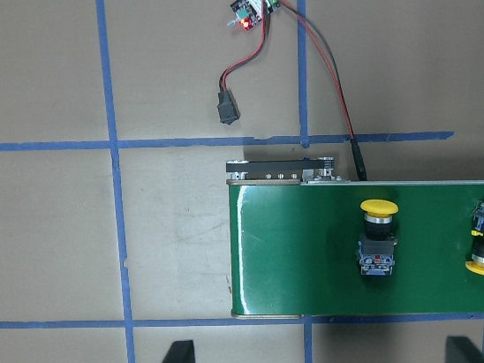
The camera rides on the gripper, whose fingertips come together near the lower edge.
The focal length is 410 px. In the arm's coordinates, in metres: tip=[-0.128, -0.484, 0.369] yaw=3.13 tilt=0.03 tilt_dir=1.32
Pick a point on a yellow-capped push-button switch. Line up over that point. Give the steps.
Yellow-capped push-button switch: pixel (377, 207)
Where the gripper would land: (298, 215)
Offset right in the picture ≈ 0.085 m
Offset up in the picture ≈ 0.009 m
Picture right, in the arm's axes = (cos(yaw), sin(yaw)) = (cos(3.13), sin(3.13)) = (-1.000, 0.012)
Picture up, in the arm's axes = (-sin(yaw), cos(yaw)) = (-0.012, -1.000)
Move = offset right × picture right + offset up × picture up = 0.085 × (-1.000, 0.012) + 0.009 × (-0.012, -1.000) = (-0.085, -0.008) m
New position = tip + move = (-0.128, -0.484) + (-0.085, -0.008) = (-0.213, -0.492) m
Distance to move = √((-0.085)² + (-0.008)²) = 0.085 m
Lined up already (within 0.02 m)? 0.085 ≥ 0.02, so no
